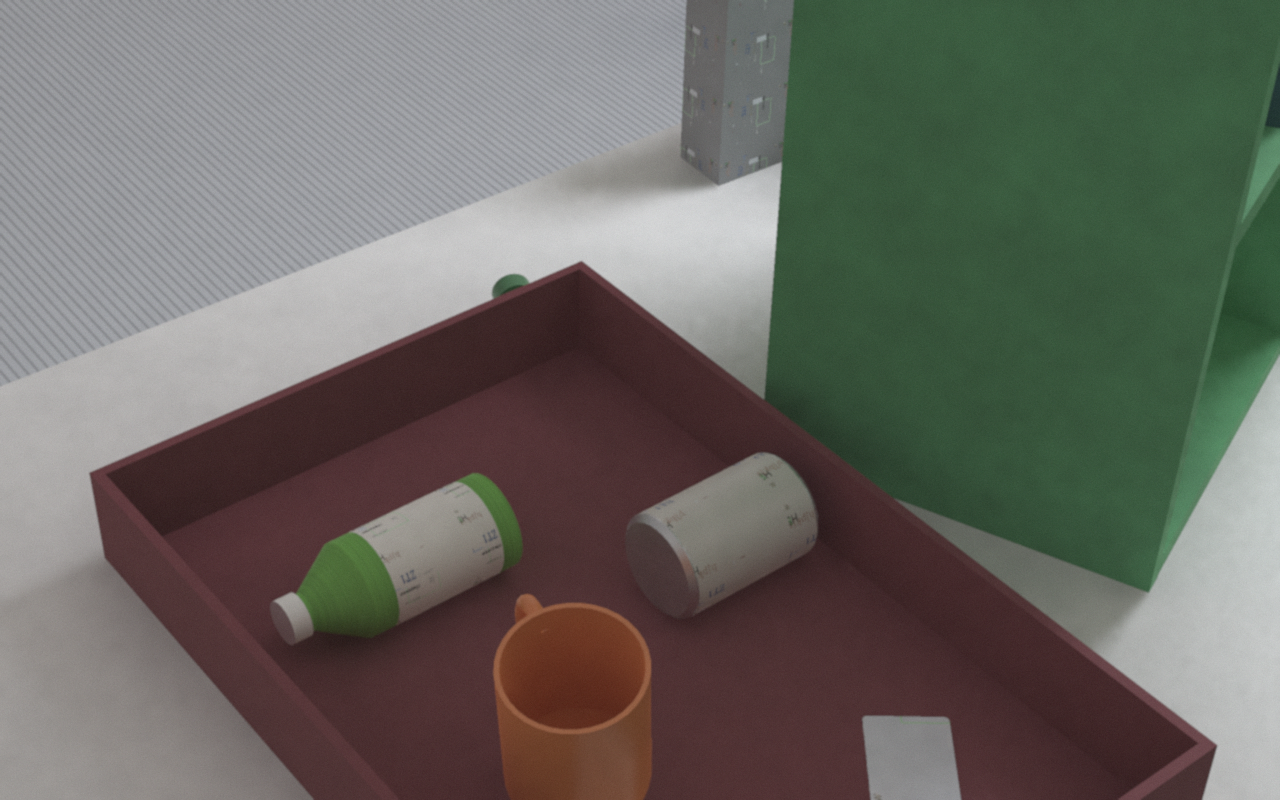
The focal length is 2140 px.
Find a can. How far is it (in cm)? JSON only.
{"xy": [721, 535], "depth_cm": 136.3}
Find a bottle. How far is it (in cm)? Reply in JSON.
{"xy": [404, 563], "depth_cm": 134.8}
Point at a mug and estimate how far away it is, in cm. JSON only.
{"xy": [573, 690], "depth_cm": 126.5}
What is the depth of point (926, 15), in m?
1.27
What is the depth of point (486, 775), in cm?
128.9
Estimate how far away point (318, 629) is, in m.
1.34
